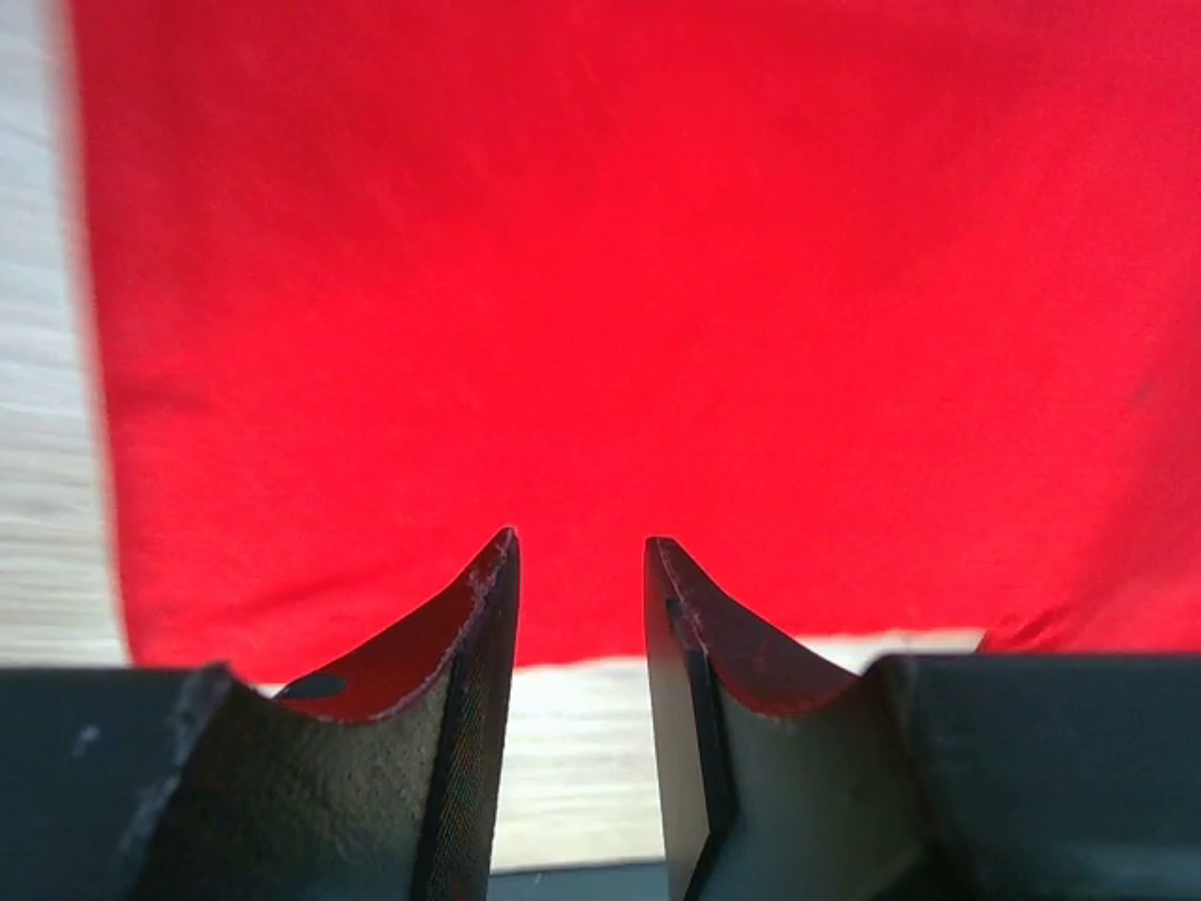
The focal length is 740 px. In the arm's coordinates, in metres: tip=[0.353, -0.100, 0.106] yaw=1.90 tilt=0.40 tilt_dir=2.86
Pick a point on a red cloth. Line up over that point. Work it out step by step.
Red cloth: pixel (811, 290)
Where the gripper would land: (517, 361)
Offset right in the picture: about 0.094 m
Offset up in the picture: about 0.015 m
Picture right, in the arm's axes = (cos(yaw), sin(yaw)) = (cos(1.90), sin(1.90)) = (-0.323, 0.946)
Picture up, in the arm's axes = (-sin(yaw), cos(yaw)) = (-0.946, -0.323)
Move = offset right * picture right + offset up * picture up = 0.094 * (-0.323, 0.946) + 0.015 * (-0.946, -0.323) = (-0.045, 0.084) m
Goal = tip + move = (0.353, -0.100) + (-0.045, 0.084) = (0.308, -0.016) m
Distance to move = sqrt((-0.045)^2 + 0.084^2) = 0.095 m
Lined up to begin with (within 0.02 m)? 0.095 >= 0.02, so no
